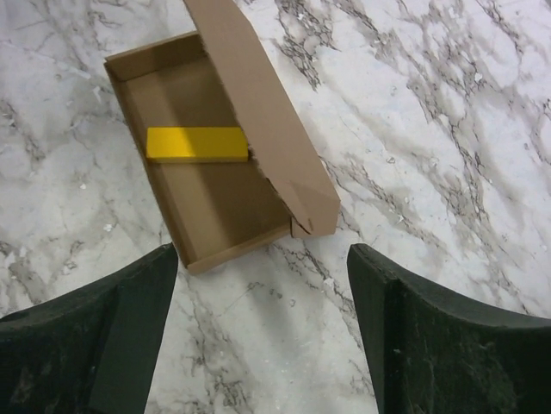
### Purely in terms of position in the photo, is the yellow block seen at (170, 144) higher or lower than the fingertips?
Higher

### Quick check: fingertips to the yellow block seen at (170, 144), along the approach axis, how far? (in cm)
14.9 centimeters

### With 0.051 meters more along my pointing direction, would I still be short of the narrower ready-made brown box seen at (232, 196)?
Yes

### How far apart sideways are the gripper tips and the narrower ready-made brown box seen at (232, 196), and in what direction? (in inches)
1.2 inches left

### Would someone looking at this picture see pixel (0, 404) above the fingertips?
No

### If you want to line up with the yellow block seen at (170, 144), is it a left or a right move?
Left

